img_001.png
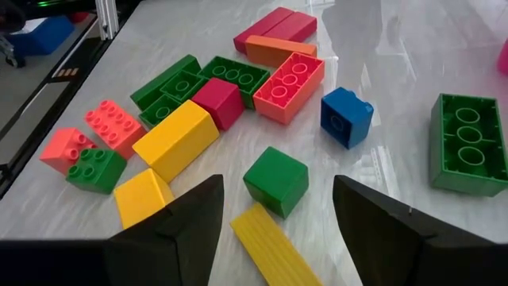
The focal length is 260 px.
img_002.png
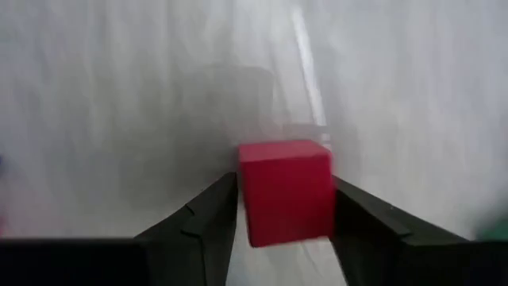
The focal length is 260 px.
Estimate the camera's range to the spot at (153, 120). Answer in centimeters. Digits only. 10.7
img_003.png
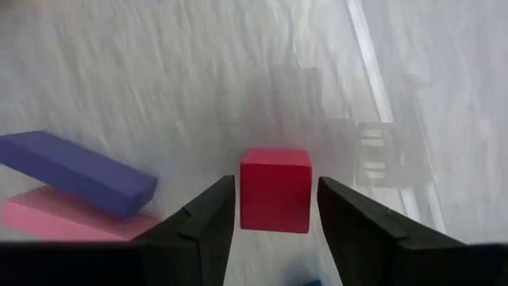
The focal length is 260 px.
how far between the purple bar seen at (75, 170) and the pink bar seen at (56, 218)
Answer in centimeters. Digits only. 3.0
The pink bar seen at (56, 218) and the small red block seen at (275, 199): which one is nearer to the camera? small red block
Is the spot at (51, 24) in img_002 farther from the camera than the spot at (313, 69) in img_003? no
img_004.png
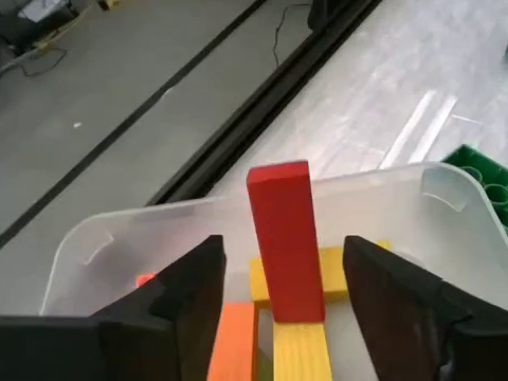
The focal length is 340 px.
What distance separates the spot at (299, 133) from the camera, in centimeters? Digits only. 26.3
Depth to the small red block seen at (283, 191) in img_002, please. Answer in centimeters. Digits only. 8.5
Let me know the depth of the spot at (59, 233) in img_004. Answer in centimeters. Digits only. 140.7
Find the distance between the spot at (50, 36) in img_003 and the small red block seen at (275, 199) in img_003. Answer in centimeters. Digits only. 15.0
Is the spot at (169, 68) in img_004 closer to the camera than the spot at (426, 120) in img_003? no
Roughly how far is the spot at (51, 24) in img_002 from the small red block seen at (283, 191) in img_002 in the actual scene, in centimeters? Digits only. 10.8
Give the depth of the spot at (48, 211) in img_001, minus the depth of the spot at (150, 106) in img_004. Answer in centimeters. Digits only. -156.2
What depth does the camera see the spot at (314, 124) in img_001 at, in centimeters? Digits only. 21.6
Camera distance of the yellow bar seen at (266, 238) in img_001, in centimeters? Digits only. 15.7
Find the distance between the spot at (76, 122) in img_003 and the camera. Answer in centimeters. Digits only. 14.8
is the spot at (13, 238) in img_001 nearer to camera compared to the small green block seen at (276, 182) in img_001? no
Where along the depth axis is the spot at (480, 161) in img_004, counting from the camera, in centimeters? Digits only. 19.4
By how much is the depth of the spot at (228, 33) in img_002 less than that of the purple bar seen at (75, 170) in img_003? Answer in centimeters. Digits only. 2.1
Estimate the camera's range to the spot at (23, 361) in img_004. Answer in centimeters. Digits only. 3.5
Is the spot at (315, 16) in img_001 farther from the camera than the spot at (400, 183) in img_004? yes
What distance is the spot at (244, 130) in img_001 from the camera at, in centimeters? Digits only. 22.8
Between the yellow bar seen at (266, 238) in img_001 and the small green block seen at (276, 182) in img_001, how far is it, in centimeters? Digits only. 3.4
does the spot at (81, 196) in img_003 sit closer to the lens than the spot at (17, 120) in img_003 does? yes
